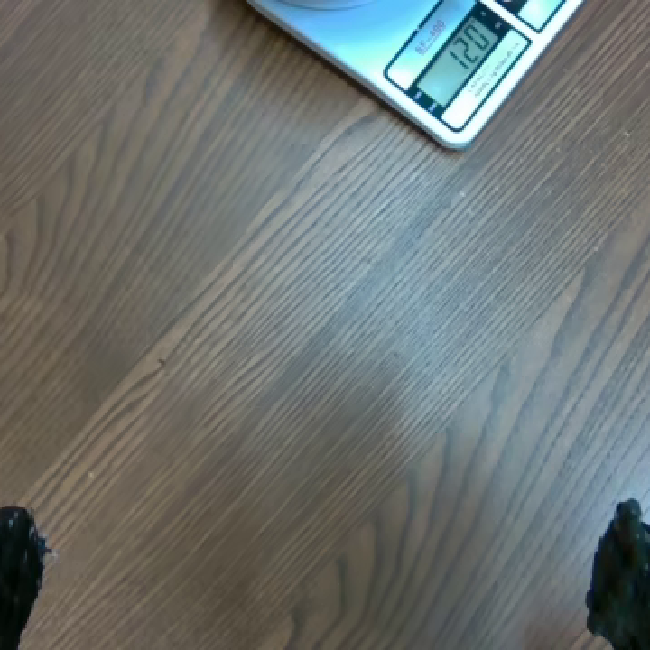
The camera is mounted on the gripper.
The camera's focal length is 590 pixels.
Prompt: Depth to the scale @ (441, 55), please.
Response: 32.9 centimeters

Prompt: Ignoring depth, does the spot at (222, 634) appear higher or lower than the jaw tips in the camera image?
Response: lower

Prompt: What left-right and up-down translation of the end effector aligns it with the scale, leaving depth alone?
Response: right by 6.8 centimeters / up by 6.5 centimeters

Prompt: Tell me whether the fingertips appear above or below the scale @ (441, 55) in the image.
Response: below

